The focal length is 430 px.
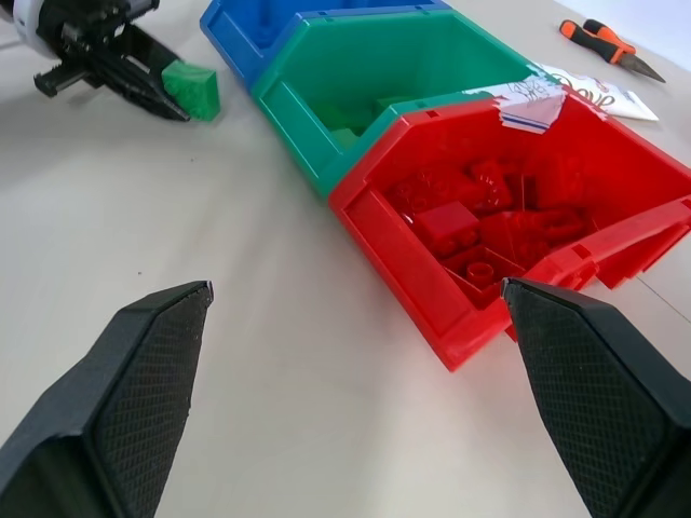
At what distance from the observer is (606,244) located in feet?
0.633

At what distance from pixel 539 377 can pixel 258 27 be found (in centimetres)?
38.0

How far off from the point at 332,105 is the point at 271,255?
14.2cm

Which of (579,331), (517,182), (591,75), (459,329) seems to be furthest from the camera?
(591,75)

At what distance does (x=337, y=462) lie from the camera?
0.190m

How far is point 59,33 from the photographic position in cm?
26.4

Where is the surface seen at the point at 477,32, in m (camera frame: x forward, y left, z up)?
(0.327, -0.105, 0.174)

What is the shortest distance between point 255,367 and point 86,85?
10.29 inches

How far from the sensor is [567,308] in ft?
0.255

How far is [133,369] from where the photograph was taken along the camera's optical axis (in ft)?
0.211

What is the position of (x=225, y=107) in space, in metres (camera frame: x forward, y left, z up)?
(0.329, 0.090, 0.117)

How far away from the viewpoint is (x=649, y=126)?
454mm

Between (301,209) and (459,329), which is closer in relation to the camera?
(459,329)

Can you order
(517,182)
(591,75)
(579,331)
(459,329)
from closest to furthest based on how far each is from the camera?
(579,331) → (459,329) → (517,182) → (591,75)

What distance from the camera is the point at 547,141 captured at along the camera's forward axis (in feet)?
0.980

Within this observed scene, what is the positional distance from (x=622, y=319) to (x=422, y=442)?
0.499 ft

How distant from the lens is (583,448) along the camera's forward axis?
0.072 meters

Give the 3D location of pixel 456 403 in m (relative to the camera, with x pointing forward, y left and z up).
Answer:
(0.219, -0.059, -0.075)

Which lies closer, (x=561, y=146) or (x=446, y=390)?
(x=446, y=390)

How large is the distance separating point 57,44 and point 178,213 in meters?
0.135

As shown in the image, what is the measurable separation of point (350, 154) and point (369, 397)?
133 mm

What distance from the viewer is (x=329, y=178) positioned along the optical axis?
254 mm

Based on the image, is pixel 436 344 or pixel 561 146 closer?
pixel 436 344
